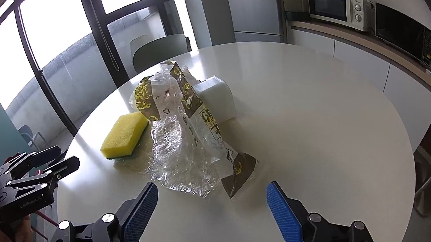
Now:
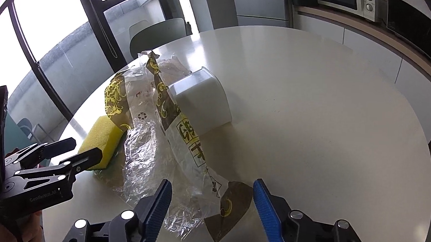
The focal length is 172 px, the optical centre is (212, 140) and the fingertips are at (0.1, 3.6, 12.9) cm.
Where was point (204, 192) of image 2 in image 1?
[220, 159]
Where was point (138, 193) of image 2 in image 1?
[163, 168]
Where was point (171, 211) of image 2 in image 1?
[191, 181]
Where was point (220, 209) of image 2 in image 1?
[233, 170]
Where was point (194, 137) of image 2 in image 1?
[212, 119]
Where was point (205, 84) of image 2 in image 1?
[217, 86]
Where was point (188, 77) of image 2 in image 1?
[203, 82]
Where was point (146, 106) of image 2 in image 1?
[169, 104]
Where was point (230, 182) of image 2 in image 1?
[239, 152]
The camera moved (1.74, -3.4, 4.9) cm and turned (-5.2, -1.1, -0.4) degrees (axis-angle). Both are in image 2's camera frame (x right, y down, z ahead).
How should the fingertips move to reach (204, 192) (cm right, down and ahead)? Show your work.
Match in image 1: (220, 159)
Lens distortion: small
With the camera's turn undone = (220, 159) rotated by (5.2, 1.1, 0.4) degrees = (223, 143)
Disparity in y = 143 - 192 = -49 px
Pixels from centre = 143 - 140 = 3 px
Depth = (focal length × move down - pixels from centre × move ahead) / disparity = (172 × (-3.4) - 3 × 4.9) / (-49) = (-584.8 - 14.7) / (-49) = -599.5 / (-49) = 12.2 cm
Right of the camera = (x - centre x) × depth / focal length = (204 - 212) × 12.2 / 172 = -0.6 cm
Down from the camera = (y - centre y) × depth / focal length = (192 - 140) × 12.2 / 172 = 3.7 cm
From the fingertips = (right, down, depth) - fingertips = (-0.6, 3.7, 12.2) - (0.1, 3.6, 12.9) = (-0.7, 0.1, -0.7) cm
Between the fingers? yes
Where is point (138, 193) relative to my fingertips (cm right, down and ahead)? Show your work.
Match in image 1: (163, 168)
Lens distortion: too large to triangulate
Estimated depth ≈ 14.1 cm
Right of the camera ≈ -6.7 cm
Down from the camera ≈ 4.8 cm
From the fingertips = (right, down, depth) - fingertips = (-6.7, 4.8, 14.1) - (0.1, 3.6, 12.9) = (-6.8, 1.2, 1.2) cm
Between the fingers? no
